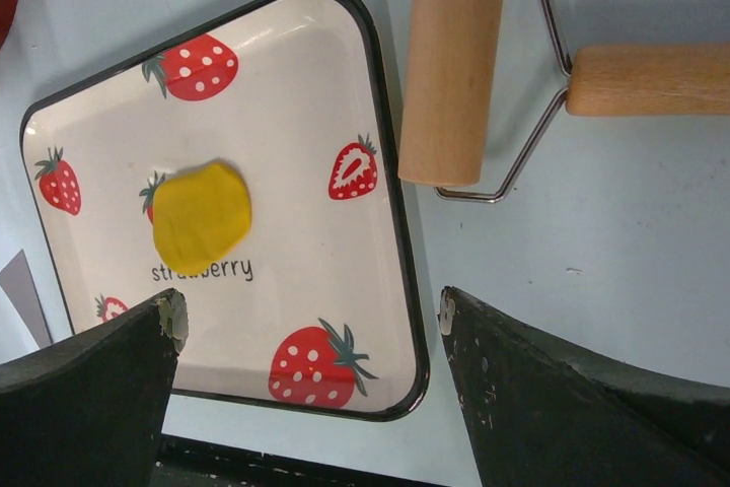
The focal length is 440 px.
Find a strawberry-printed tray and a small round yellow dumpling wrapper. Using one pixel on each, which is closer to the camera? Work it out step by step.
Strawberry-printed tray: pixel (257, 93), depth ≈ 28.1 cm
Small round yellow dumpling wrapper: pixel (203, 213), depth ≈ 32.3 cm
Compare the depths: 28.1 < 32.3
Closer: strawberry-printed tray
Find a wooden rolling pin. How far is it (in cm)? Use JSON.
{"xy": [633, 80], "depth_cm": 17.0}
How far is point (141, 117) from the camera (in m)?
0.34
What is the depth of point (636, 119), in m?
0.19
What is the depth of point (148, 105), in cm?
33.0
